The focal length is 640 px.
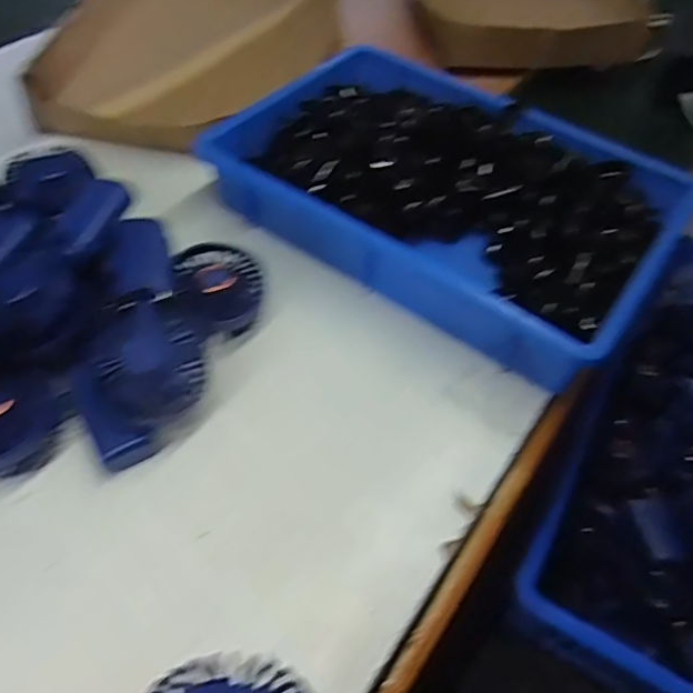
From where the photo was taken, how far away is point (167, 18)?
104.0 centimetres

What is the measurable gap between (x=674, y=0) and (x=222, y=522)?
1.017m

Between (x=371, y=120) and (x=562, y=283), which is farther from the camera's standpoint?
(x=371, y=120)

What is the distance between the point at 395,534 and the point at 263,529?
0.315 ft

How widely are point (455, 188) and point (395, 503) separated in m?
0.335

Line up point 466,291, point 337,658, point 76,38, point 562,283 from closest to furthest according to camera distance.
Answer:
point 337,658 → point 466,291 → point 562,283 → point 76,38

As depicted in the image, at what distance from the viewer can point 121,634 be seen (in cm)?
42.6

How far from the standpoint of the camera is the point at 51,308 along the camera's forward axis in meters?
0.490

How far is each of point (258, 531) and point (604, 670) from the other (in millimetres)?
424

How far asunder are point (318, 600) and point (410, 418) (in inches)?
6.62

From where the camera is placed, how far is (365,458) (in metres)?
0.510

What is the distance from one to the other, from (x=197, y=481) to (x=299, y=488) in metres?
0.079

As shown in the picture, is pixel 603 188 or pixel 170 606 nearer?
pixel 170 606

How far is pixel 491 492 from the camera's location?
1.601ft

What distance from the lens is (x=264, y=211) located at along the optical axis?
0.632 metres

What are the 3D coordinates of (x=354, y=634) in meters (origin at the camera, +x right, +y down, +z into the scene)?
(0.006, 0.188, 0.420)

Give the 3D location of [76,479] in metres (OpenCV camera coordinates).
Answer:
(-0.199, 0.098, 0.481)

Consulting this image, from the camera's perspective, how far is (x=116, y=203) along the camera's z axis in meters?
0.561

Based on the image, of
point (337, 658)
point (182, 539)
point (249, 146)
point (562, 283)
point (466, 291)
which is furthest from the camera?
point (249, 146)

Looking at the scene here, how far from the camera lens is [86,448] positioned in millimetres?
491

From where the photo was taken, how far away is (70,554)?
0.454 meters

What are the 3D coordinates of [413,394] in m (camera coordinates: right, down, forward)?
(0.059, 0.042, 0.555)
